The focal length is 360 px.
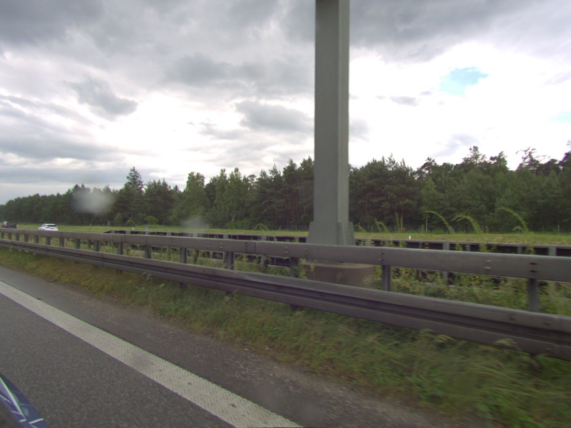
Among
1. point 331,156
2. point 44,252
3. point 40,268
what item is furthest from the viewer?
point 44,252

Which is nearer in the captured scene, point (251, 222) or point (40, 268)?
point (40, 268)

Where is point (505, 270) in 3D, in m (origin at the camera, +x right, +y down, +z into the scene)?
(1.82, 0.45, 2.93)

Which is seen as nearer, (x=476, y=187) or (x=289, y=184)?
(x=476, y=187)

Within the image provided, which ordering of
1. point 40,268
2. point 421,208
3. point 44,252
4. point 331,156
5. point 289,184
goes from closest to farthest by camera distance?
point 331,156
point 40,268
point 44,252
point 421,208
point 289,184

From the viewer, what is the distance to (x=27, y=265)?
11.0 meters

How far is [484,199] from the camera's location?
4943 cm

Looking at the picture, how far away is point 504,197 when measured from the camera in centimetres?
4131

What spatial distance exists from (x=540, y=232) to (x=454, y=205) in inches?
1785

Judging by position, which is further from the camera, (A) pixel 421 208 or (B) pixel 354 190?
(B) pixel 354 190

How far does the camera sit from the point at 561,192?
121 ft

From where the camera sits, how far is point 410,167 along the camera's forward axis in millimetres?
50638

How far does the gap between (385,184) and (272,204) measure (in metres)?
25.4

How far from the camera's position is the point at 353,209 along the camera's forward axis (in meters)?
55.3

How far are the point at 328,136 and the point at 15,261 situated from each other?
11797mm

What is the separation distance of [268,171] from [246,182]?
11371 mm

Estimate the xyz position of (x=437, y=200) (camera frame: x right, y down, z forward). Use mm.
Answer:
(20810, -1786, 48447)

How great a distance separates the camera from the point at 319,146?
219 inches

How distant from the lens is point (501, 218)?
138 ft

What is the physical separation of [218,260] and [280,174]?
192 ft

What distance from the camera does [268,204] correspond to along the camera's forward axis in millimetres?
69360

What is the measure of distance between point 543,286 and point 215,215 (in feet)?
252

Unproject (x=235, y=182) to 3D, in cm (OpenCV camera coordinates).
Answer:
(-1091, -684, 7827)
